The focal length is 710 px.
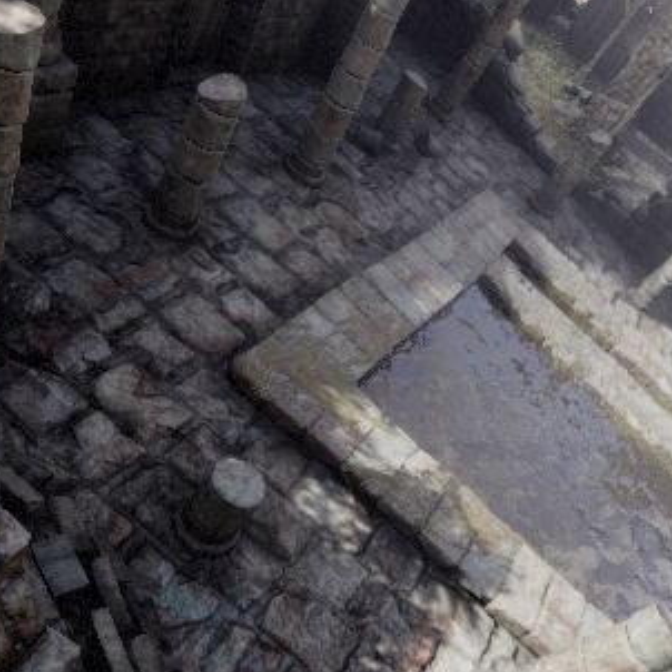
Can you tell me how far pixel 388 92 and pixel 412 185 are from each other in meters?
3.79

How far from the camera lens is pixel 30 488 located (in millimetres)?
6723

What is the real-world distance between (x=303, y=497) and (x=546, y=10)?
4688cm

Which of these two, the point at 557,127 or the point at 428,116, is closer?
the point at 428,116

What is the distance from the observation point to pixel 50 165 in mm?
10463

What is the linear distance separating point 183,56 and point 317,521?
8910 mm

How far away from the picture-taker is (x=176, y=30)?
1244 cm

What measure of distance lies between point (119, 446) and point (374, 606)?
11.2 ft

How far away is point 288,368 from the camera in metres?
9.48

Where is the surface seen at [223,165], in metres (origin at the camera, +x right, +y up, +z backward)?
(-1.75, 2.59, -12.53)

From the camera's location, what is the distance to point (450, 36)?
20804 millimetres

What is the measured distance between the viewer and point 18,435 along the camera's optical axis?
742 cm

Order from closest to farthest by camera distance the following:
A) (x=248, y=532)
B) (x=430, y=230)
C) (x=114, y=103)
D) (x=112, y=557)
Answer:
1. (x=112, y=557)
2. (x=248, y=532)
3. (x=114, y=103)
4. (x=430, y=230)

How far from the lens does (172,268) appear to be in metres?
10.2

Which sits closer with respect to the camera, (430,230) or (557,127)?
(430,230)

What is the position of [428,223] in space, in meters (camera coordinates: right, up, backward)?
(1.91, 2.10, -14.85)

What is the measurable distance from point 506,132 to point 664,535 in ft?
41.3

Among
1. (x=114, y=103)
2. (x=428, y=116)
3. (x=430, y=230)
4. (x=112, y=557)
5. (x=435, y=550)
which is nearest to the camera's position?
(x=112, y=557)

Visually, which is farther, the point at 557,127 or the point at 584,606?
the point at 557,127

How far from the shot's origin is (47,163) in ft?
34.4

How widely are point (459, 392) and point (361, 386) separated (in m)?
2.03

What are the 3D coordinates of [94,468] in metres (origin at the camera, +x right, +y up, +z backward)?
(-2.50, -1.44, -7.56)

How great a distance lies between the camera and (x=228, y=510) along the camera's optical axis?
697 centimetres
